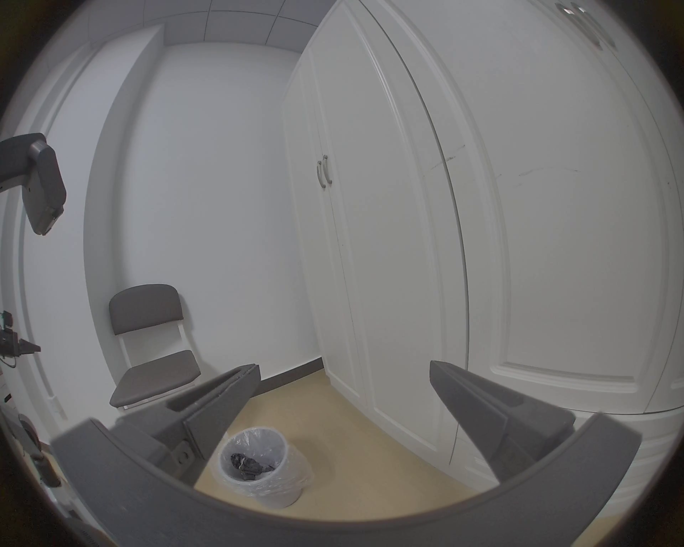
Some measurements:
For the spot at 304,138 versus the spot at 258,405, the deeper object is the spot at 258,405.
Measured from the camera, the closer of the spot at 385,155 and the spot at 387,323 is the spot at 385,155.
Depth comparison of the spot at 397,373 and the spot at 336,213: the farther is the spot at 336,213.
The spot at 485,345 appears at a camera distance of 10.7 inches.
